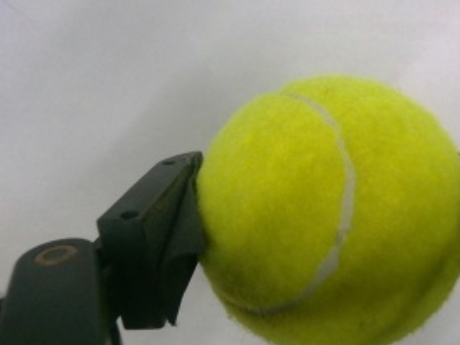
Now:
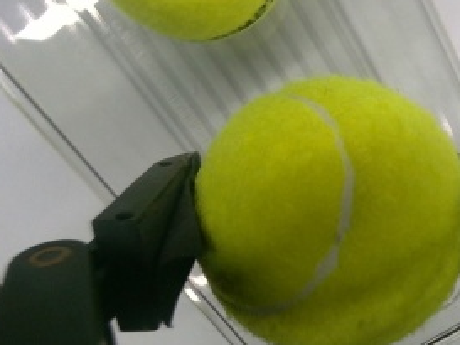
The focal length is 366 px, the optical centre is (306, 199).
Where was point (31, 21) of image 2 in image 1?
out of view
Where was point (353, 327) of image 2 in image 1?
moved
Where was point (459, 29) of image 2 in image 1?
hidden
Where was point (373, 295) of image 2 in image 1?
moved
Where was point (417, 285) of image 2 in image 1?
moved
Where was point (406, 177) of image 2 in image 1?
moved
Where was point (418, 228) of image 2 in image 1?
moved
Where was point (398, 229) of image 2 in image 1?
moved
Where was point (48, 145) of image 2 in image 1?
out of view
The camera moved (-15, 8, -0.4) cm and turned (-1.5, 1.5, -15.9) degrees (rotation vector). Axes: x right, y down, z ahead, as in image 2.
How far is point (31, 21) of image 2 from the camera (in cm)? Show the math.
Match in image 1: out of view, so can't triangulate
Estimated depth ≈ 14.5 cm
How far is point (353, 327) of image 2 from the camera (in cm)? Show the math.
Match in image 1: it moved, so can't triangulate
Estimated depth ≈ 7.8 cm
